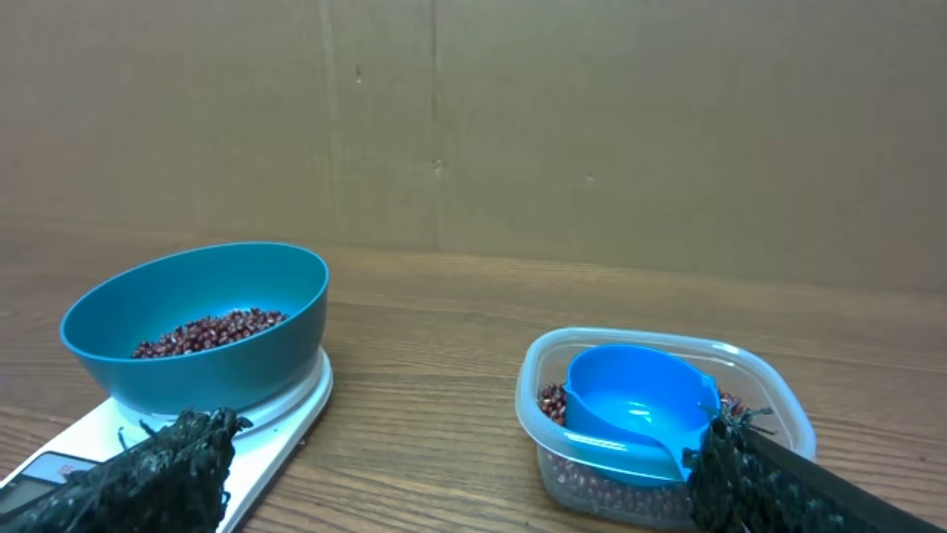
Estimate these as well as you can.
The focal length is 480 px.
The distance from the gripper fingertips to the blue scoop near <642, 401> is what? Use cm.
=> 26.5 centimeters, roughly.
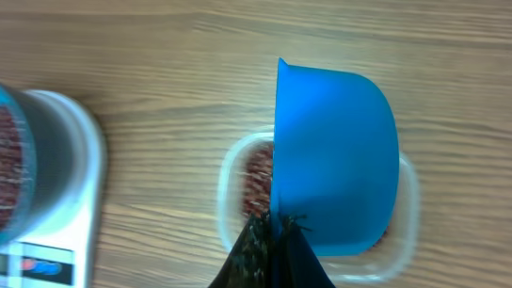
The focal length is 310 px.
The distance from the gripper fingertips to the blue scoop near <335, 133> is what? Use cm.
=> 3.8 centimeters, roughly.
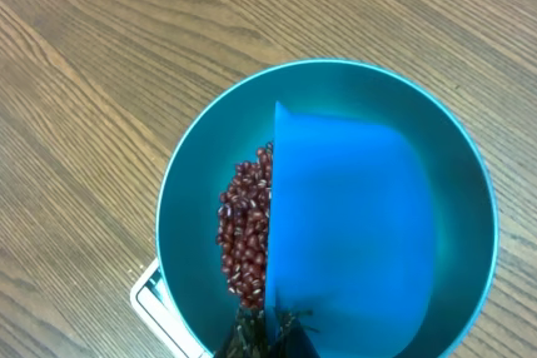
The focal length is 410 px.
The distance from the gripper fingertips to the bowl near <351, 89> is what? Use cm.
=> 16.2 centimeters, roughly.
